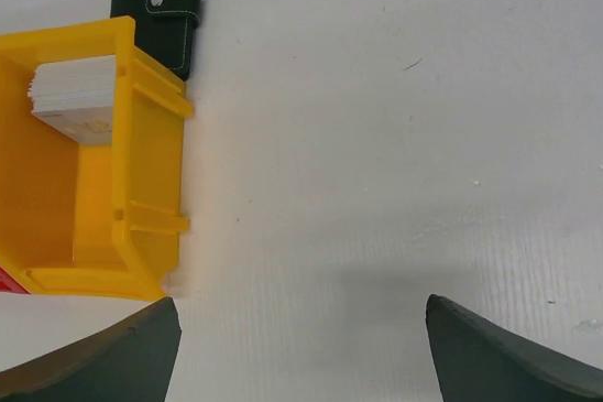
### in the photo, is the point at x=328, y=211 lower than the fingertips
No

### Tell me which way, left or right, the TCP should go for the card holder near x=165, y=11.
Left

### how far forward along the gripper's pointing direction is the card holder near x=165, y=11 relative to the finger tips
26.3 centimetres

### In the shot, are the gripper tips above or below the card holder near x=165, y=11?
Below

